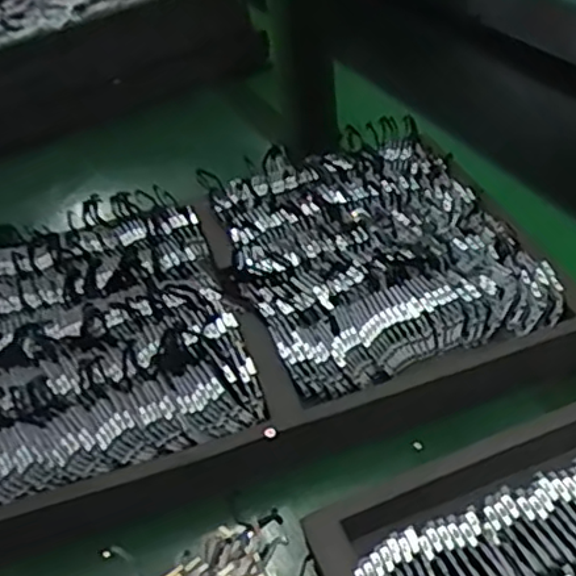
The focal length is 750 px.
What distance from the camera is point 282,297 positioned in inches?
20.99

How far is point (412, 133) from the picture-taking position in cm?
69.7

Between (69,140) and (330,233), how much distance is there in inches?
16.28

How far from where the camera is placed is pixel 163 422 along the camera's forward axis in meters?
0.463

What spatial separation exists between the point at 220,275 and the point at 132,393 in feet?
0.401

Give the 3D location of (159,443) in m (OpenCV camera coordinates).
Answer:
(-0.078, 0.095, 0.461)

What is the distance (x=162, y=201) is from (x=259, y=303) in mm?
186

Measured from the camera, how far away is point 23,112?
34.13 inches

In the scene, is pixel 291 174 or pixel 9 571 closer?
pixel 9 571

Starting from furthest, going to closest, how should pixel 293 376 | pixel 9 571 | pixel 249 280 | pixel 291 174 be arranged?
pixel 291 174, pixel 249 280, pixel 293 376, pixel 9 571

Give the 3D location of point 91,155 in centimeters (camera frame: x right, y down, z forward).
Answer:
(-22.3, -15.0, 87.6)

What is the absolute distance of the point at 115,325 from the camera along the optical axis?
54.2 cm

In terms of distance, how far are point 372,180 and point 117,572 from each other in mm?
368

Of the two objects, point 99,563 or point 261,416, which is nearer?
point 99,563

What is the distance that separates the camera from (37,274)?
604 millimetres

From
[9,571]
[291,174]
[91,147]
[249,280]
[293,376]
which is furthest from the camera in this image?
[91,147]

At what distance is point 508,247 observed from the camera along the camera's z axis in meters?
0.549

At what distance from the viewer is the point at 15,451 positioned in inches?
17.93

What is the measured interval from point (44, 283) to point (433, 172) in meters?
0.328

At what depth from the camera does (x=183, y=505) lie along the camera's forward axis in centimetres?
44.5

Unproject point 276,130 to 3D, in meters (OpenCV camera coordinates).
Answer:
(-0.013, -0.183, 0.893)

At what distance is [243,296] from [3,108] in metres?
0.454

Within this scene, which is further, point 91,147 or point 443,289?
point 91,147
